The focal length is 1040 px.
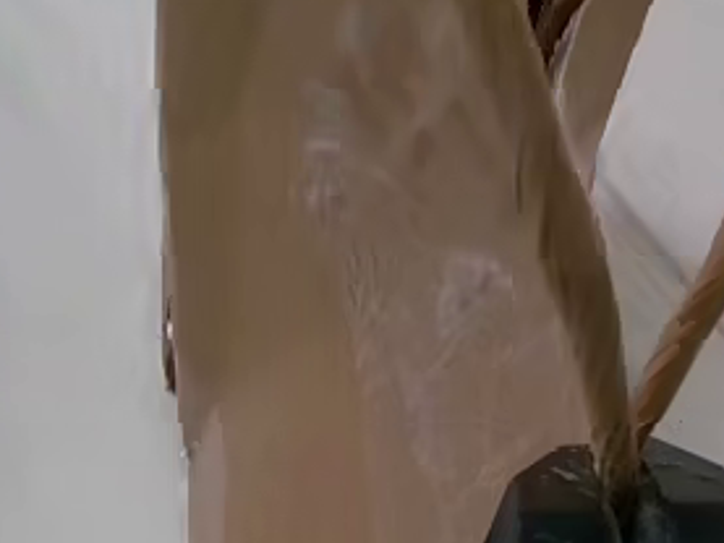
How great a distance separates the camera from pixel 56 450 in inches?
9.01

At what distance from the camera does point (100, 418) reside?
0.766ft

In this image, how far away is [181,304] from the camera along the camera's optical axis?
214 millimetres

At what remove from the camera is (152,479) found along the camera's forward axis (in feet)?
0.74

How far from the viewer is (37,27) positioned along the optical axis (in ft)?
0.97

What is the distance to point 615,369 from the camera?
0.276 ft

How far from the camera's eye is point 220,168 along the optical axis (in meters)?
0.20

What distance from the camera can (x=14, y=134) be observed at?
0.27 metres

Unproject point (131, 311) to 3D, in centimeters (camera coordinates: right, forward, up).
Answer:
(-5.2, 24.8, -1.0)

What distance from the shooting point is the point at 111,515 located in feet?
0.73
